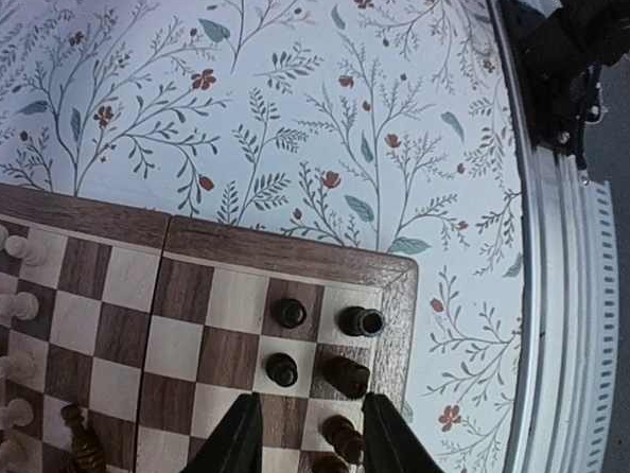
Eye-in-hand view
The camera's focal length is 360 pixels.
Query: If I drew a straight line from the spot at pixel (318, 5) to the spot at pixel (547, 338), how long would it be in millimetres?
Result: 333 mm.
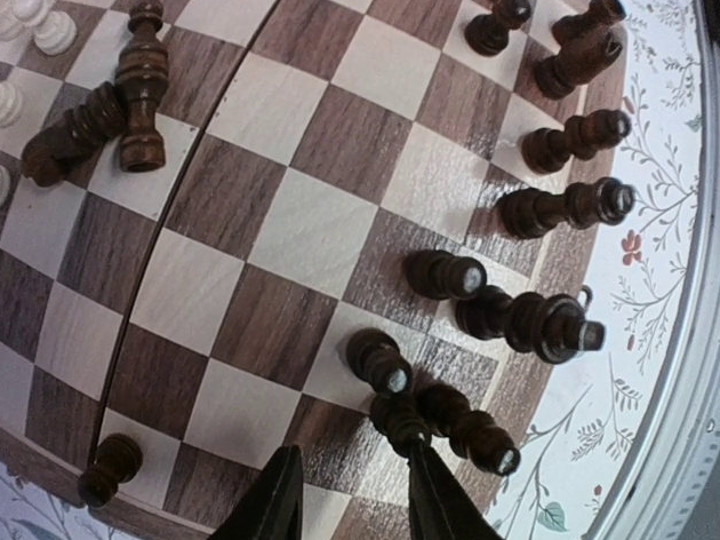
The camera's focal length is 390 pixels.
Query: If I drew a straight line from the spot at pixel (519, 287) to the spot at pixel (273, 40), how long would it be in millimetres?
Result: 116 mm.
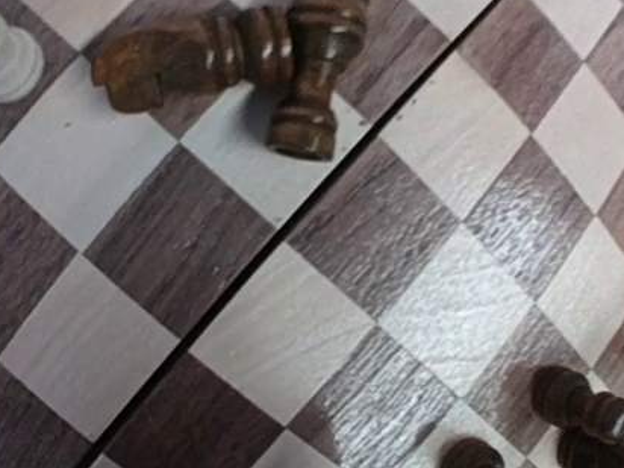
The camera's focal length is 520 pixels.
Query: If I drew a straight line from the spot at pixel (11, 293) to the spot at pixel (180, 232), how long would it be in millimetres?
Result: 39 mm.
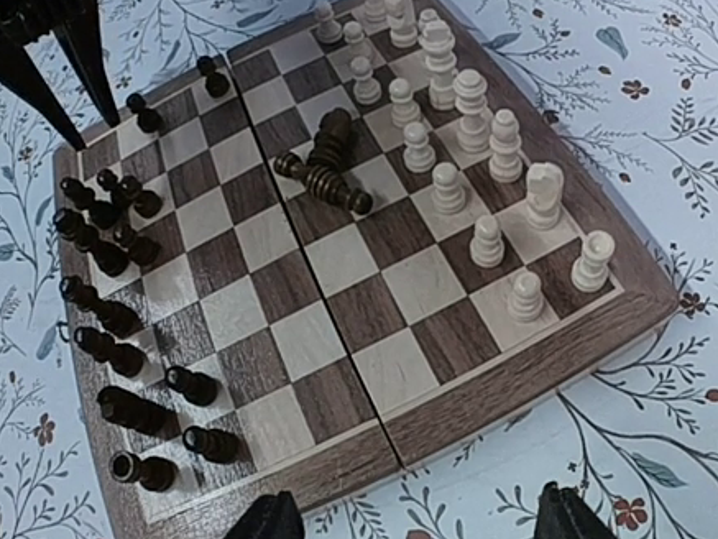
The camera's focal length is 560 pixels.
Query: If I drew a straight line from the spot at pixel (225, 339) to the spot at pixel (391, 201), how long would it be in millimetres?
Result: 105 mm.
